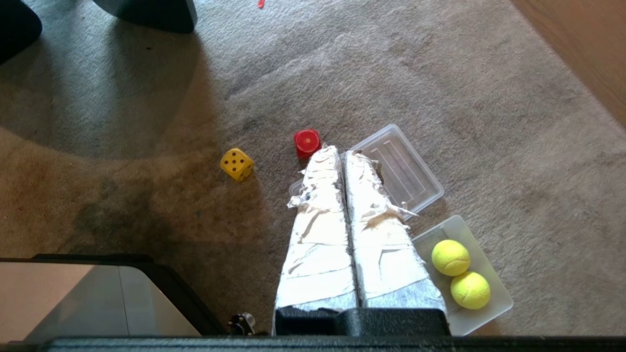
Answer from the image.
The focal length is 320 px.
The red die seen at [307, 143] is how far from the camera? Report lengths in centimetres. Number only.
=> 62.6
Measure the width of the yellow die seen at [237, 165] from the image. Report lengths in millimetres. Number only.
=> 64
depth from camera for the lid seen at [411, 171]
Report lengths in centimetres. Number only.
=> 65.7
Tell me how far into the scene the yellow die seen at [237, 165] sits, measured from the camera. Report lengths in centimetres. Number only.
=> 61.4
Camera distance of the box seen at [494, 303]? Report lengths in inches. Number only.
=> 21.9
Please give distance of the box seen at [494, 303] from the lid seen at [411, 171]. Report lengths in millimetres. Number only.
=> 282
